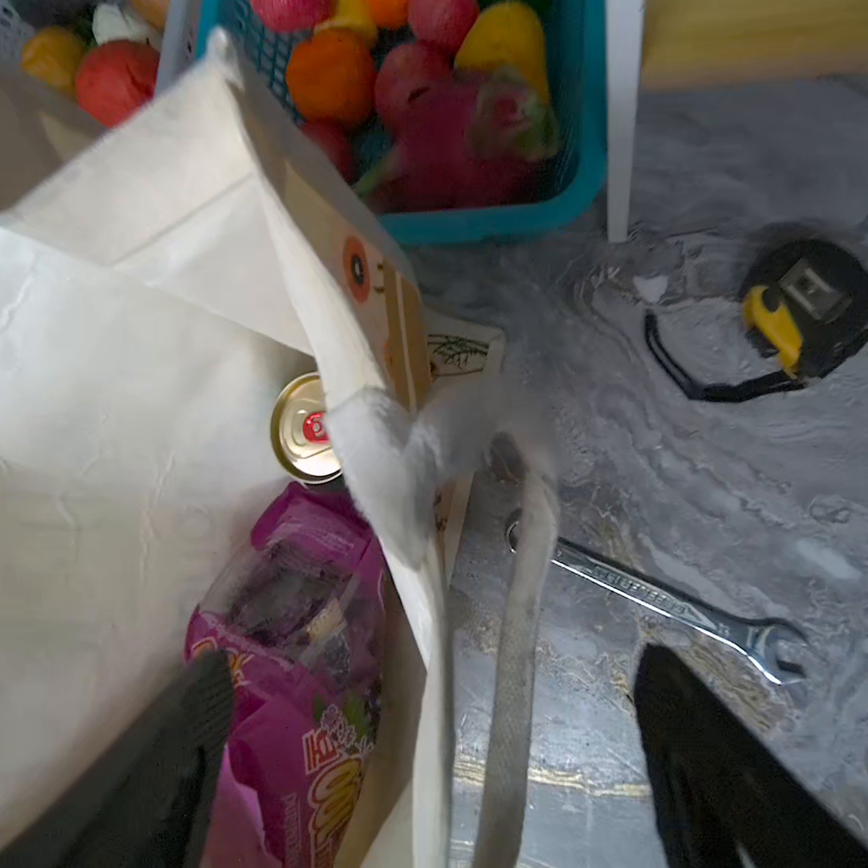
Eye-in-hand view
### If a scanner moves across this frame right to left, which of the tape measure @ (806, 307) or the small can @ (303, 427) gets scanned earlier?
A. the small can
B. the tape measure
B. the tape measure

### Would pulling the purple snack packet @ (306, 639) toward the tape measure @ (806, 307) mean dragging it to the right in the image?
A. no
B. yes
B. yes

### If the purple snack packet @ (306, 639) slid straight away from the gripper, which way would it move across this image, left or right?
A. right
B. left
B. left

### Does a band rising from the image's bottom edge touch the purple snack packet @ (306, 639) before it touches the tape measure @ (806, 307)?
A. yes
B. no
A. yes

